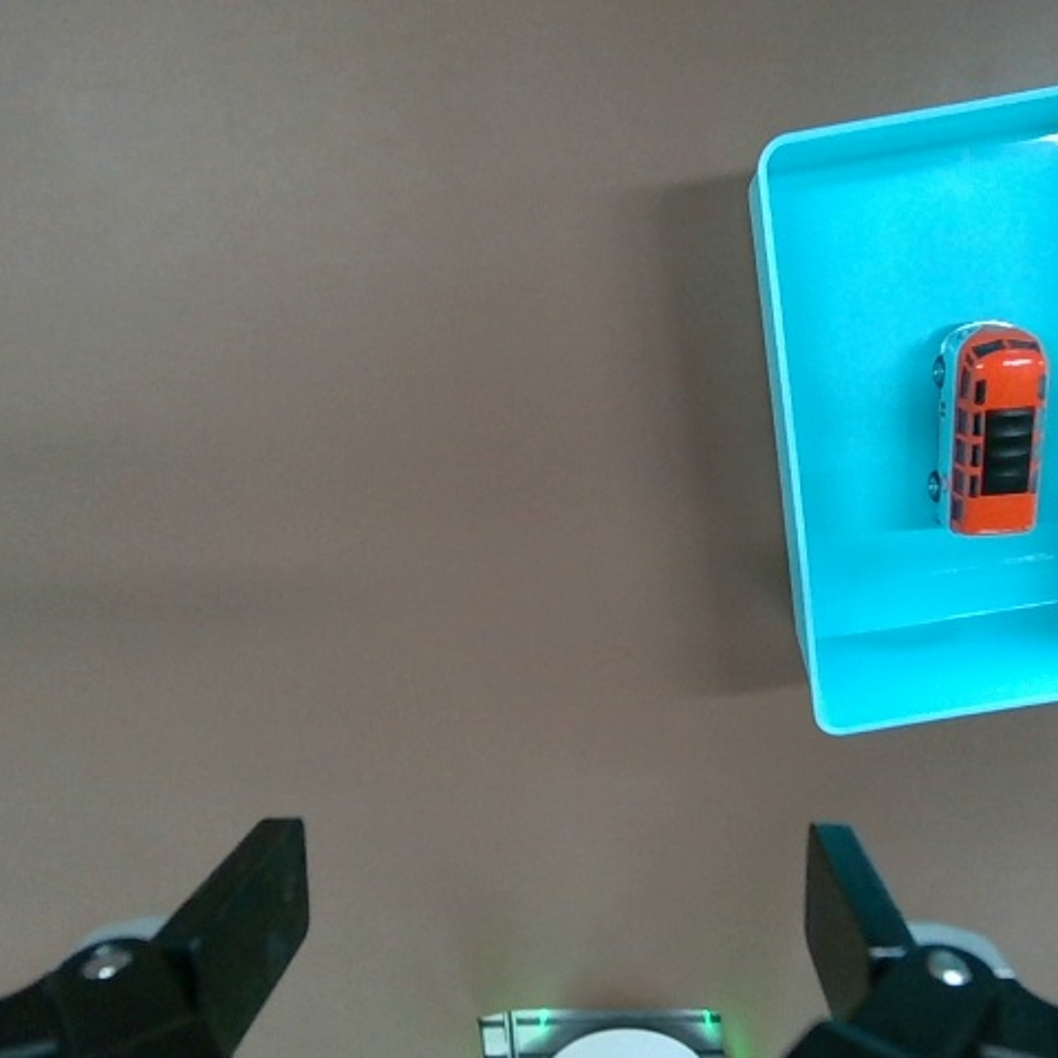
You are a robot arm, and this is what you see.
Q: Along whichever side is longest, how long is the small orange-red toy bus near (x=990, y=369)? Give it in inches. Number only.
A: 4.8
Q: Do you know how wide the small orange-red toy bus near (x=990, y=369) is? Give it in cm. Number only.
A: 5.5
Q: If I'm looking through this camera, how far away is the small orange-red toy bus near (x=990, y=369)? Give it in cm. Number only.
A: 46.7
